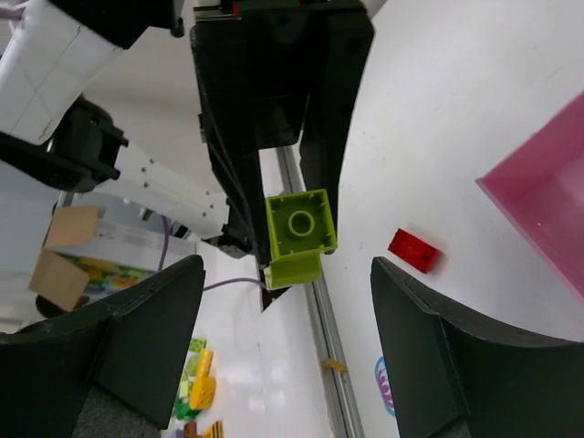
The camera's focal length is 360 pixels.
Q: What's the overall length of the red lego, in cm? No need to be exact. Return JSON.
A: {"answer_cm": 6}
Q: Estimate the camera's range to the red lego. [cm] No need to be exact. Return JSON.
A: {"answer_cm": 42}
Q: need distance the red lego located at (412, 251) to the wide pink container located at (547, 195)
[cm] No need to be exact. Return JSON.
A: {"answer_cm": 15}
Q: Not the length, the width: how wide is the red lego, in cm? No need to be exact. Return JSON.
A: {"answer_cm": 3}
